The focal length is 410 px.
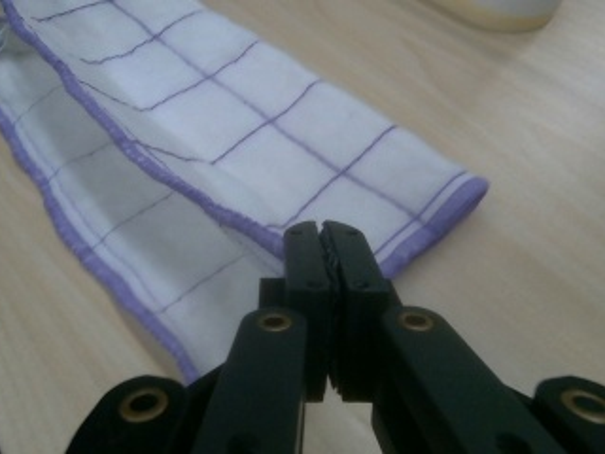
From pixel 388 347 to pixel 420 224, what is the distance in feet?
0.382

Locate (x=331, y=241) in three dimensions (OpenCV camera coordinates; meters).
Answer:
(0.007, 0.003, 0.100)

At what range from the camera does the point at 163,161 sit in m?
0.185

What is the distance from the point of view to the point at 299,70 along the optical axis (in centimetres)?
22.4

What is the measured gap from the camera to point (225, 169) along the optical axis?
188 millimetres

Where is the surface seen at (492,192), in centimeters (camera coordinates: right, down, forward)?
(8.4, -1.6, 18.7)

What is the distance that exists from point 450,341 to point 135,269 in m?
0.131

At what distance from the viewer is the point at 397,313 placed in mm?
73

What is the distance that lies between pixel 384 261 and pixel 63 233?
134 mm

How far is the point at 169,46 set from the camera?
0.759 feet

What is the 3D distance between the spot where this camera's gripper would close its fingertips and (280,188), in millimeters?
77

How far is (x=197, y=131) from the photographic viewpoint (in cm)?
20.0

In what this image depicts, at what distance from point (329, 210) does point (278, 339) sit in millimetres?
117

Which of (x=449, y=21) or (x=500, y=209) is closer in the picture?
(x=500, y=209)

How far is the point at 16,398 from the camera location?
0.448 feet

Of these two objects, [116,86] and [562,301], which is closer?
[562,301]

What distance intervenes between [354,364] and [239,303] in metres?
0.080

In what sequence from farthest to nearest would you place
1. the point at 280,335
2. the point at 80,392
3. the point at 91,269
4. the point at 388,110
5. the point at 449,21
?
the point at 449,21
the point at 388,110
the point at 91,269
the point at 80,392
the point at 280,335

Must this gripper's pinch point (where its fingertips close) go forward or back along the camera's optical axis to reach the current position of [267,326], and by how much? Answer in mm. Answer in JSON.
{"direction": "back", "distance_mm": 42}

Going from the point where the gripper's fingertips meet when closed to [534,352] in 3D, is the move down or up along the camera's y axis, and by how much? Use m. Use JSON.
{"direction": "down", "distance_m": 0.039}

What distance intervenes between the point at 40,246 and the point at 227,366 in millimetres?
145

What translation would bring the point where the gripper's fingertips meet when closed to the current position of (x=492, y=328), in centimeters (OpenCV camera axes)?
(6.7, 3.1, 4.3)

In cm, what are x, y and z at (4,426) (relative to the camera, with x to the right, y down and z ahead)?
(-10.0, 6.7, 13.2)

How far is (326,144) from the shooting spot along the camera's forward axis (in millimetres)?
198

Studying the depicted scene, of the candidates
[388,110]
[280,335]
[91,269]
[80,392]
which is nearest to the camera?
[280,335]

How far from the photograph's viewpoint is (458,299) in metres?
0.161

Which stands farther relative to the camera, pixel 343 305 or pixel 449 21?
pixel 449 21
